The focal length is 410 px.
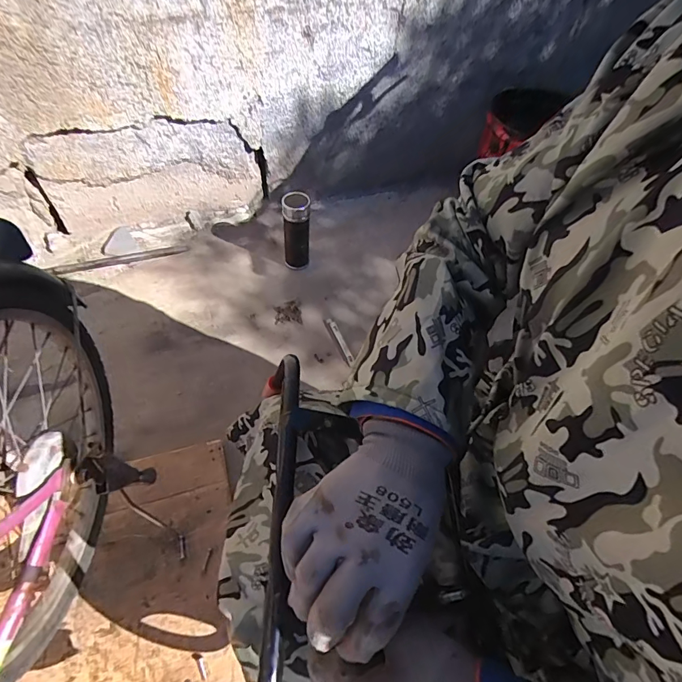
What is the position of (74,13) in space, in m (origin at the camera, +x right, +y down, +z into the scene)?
(-0.538, -0.661, 0.833)

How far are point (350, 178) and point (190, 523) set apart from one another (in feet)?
3.613

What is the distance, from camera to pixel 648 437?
184 millimetres

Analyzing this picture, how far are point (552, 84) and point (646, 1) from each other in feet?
1.030

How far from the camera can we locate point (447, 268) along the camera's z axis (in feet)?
1.172

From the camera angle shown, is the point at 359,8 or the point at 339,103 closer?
the point at 359,8

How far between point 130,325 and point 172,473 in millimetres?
413

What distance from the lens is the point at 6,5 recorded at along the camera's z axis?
2.563ft

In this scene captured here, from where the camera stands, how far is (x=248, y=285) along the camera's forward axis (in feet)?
3.736

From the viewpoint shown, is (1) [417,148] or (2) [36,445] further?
(1) [417,148]

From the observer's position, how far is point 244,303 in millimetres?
1107

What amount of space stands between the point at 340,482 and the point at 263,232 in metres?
1.114

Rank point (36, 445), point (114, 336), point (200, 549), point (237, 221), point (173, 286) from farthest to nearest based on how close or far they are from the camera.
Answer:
point (237, 221) > point (173, 286) > point (114, 336) > point (200, 549) > point (36, 445)

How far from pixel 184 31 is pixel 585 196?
105.4cm

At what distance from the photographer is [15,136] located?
3.103 ft

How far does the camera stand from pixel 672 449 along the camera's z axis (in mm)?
176

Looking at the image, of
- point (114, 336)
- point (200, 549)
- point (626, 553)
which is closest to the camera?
point (626, 553)

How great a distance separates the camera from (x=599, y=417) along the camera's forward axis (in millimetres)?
202

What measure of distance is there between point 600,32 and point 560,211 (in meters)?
1.494

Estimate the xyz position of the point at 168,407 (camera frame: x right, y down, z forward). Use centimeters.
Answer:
(-38.4, 14.8, 91.9)

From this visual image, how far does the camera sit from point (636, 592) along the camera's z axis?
0.636 ft

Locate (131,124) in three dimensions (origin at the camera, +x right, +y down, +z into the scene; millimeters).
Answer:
(-519, -537, 1023)

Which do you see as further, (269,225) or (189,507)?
(269,225)
